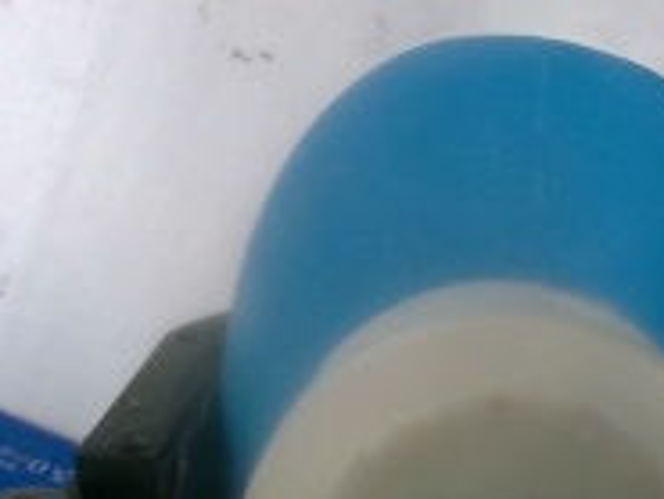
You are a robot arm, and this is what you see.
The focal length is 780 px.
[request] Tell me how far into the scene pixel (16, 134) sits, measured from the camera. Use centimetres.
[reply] I'd estimate 32.5 centimetres.
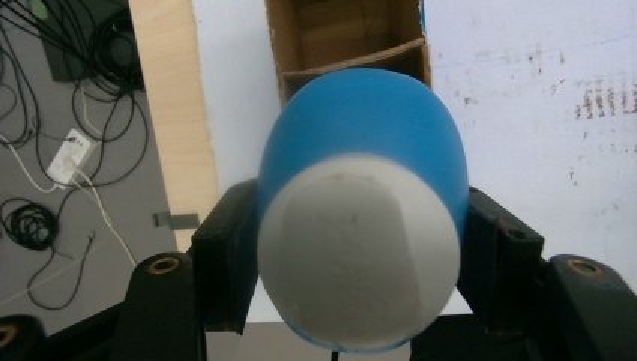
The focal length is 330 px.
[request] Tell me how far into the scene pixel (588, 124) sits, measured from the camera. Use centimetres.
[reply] I'd estimate 34.6 centimetres.
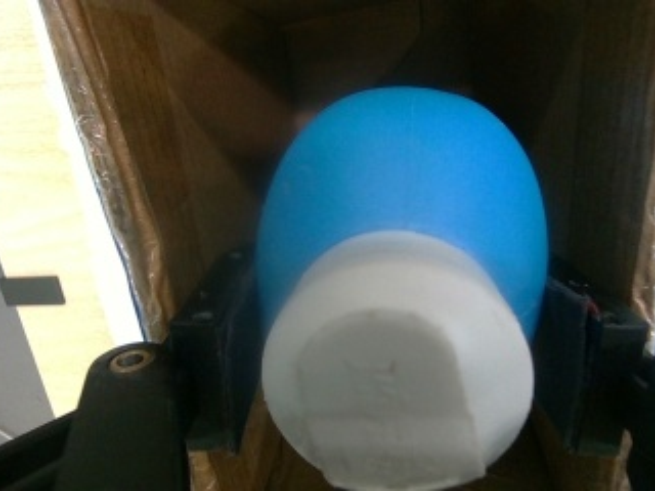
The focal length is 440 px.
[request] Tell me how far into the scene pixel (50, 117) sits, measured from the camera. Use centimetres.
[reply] I'd estimate 25.4 centimetres.
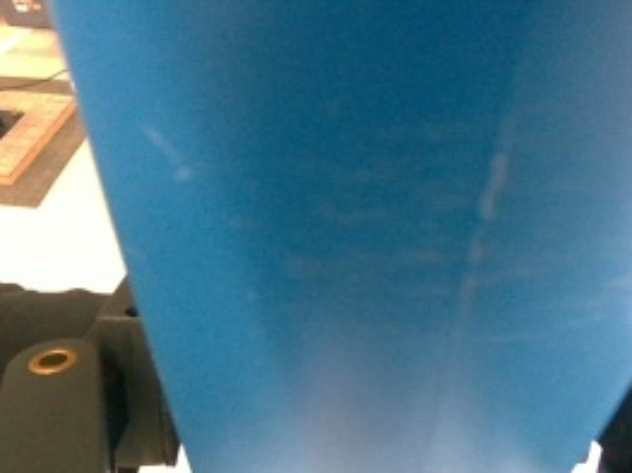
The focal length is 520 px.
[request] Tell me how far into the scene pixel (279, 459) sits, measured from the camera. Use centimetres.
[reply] I'd estimate 6.3 centimetres.
